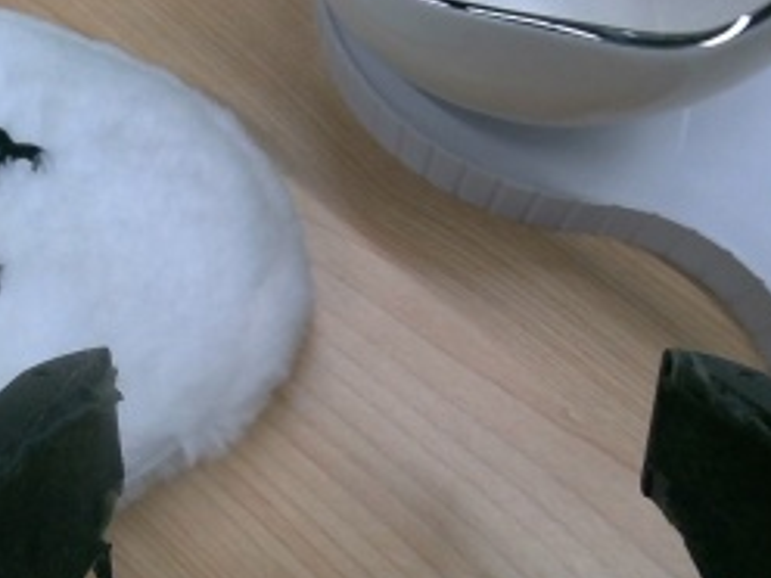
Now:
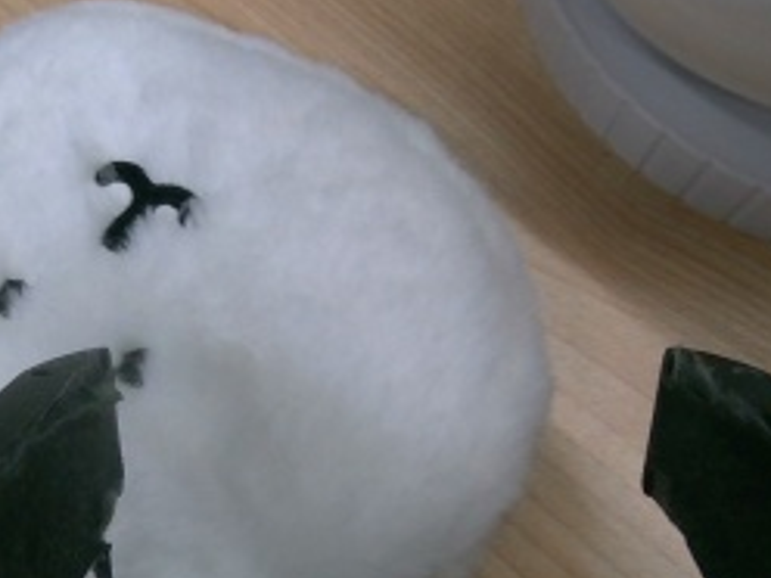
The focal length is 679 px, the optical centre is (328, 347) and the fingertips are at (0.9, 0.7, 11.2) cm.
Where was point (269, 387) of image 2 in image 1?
[96, 284]
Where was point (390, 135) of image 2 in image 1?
[197, 114]
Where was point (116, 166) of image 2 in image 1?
out of view
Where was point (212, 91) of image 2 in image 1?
[63, 77]
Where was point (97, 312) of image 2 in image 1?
out of view
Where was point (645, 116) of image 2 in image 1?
[390, 114]
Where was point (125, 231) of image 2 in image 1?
out of view
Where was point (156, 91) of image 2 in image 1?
[19, 75]
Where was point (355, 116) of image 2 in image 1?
[172, 99]
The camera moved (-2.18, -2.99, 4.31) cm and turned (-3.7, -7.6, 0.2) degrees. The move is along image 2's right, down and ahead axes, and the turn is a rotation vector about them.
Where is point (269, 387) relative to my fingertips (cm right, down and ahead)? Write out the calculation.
In image 1: (96, 284)
Lens distortion: small
Without the rotation = (96, 284) rotated by (3.7, 7.6, -0.2) degrees = (191, 243)
Disparity in y = 243 − 387 = -144 px
Pixels from centre = 243 − 347 = -104 px
Depth = (focal length × move down − pixels from centre × move ahead) / disparity = (679 × (-2.99) − (-104) × 4.31) / (-144) = (-2030.21 − (-448.24)) / (-144) = -1581.97 / (-144) = 11.0 cm
Right of the camera = (x − centre x) × depth / focal length = (269 − 328) × 11.0 / 679 = -1.0 cm
Down from the camera = (y − centre y) × depth / focal length = (387 − 347) × 11.0 / 679 = 0.6 cm
From the fingertips = (right, down, depth) − fingertips = (-1.0, 0.6, 11.0) − (0.9, 0.7, 11.2) = (-1.9, -0.1, -0.2) cm
Between the fingers? yes
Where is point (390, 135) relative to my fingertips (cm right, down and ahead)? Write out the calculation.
In image 1: (197, 114)
Lens distortion: small
Without the rotation = (197, 114) rotated by (3.7, 7.6, -0.2) degrees = (286, 68)
Disparity in x = 286 − 390 = -104 px
Pixels from centre = 286 − 328 = -42 px
Depth = (focal length × move right − pixels from centre × move ahead) / disparity = (679 × (-2.18) − (-42) × 4.31) / (-104) = (-1480.22 − (-181.02)) / (-104) = -1299.2 / (-104) = 12.5 cm
Right of the camera = (x − centre x) × depth / focal length = (390 − 328) × 12.5 / 679 = 1.1 cm
Down from the camera = (y − centre y) × depth / focal length = (135 − 347) × 12.5 / 679 = -3.9 cm
From the fingertips = (right, down, depth) − fingertips = (1.1, -3.9, 12.5) − (0.9, 0.7, 11.2) = (0.2, -4.6, 1.3) cm
Between the fingers? no
